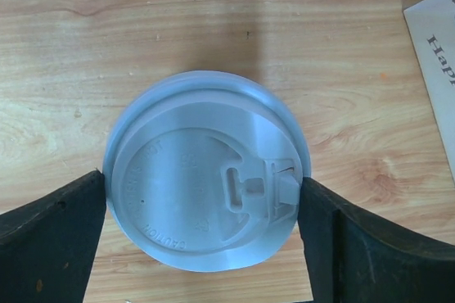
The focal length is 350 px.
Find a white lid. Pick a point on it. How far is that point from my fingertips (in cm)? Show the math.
Where the fingertips would meet: pixel (200, 180), depth ≈ 14.9 cm
White lid: pixel (206, 168), depth ≈ 13.4 cm
Forward = object depth - fingertip depth = 13.4 - 14.9 = -1.5 cm
Right of the fingertips ≈ 0.3 cm
Down from the fingertips ≈ -0.7 cm
Total distance = sqrt(forward^2 + right^2 + down^2) = sqrt((-1.5)^2 + 0.3^2 + (-0.7)^2) = 1.7 cm
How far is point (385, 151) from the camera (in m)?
0.255
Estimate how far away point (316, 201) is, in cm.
11.8
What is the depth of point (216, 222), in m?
0.140
